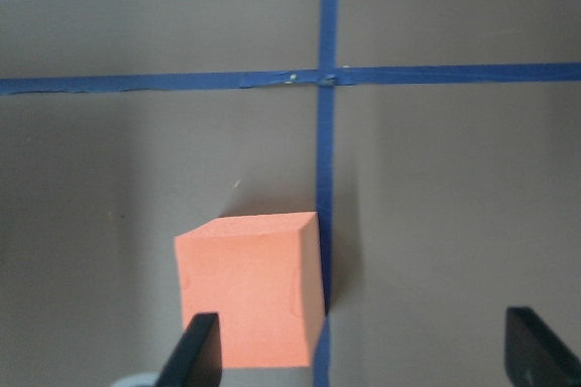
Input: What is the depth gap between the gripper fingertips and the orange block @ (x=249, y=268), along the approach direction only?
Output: About 5.8 cm, forward only.
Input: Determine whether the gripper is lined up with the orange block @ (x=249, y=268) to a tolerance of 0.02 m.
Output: No.
